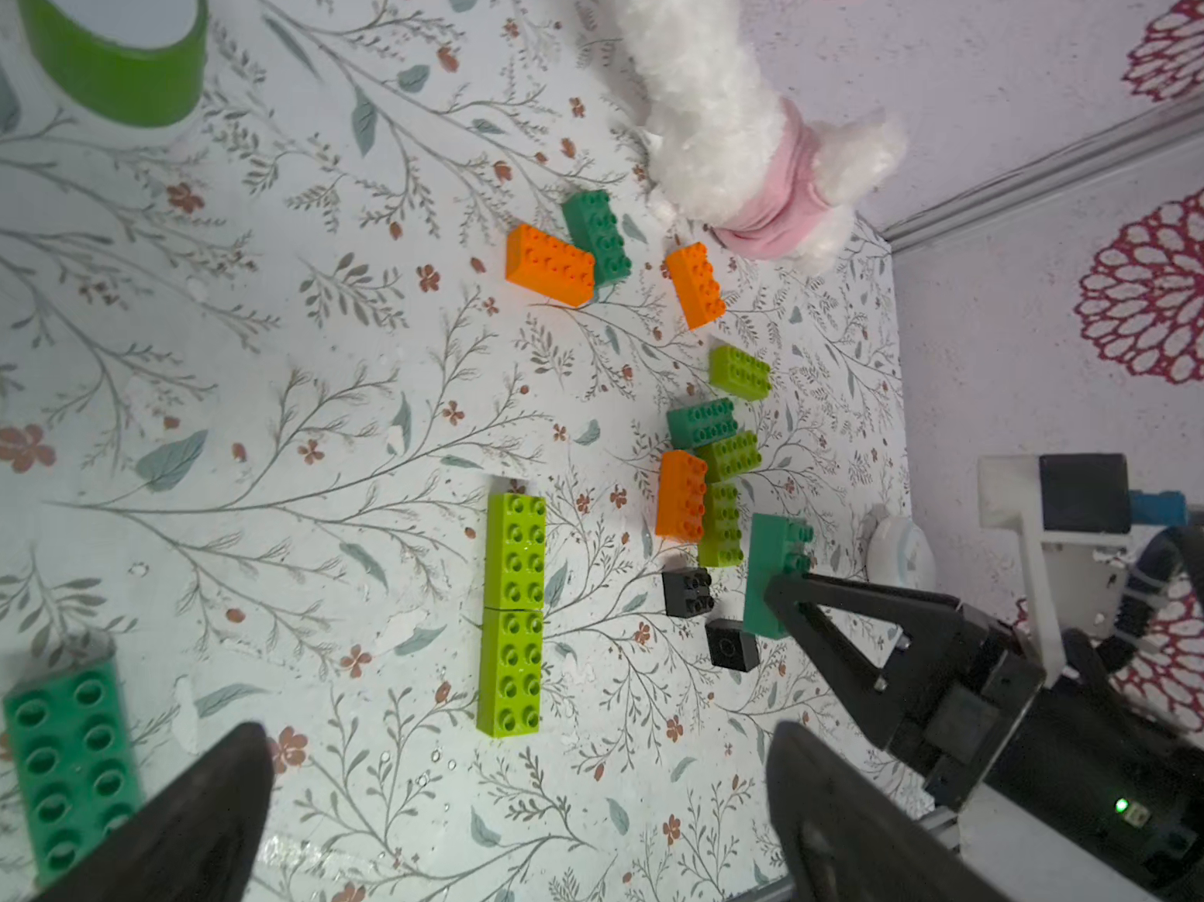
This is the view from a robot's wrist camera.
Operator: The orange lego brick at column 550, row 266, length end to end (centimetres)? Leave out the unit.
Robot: 6.6
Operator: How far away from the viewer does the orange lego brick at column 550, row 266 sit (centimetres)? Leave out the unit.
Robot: 34.9
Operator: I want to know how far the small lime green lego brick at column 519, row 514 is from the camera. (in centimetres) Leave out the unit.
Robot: 31.3
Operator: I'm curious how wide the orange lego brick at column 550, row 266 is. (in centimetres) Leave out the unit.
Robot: 3.7
